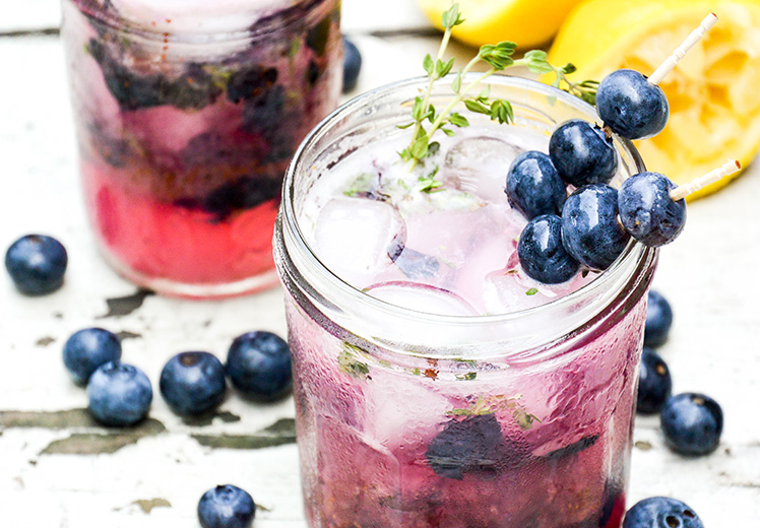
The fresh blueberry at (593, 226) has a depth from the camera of 294 mm.
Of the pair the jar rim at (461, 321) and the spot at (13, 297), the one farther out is the spot at (13, 297).
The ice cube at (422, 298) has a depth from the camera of 315 mm.
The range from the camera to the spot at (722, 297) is 442 mm.
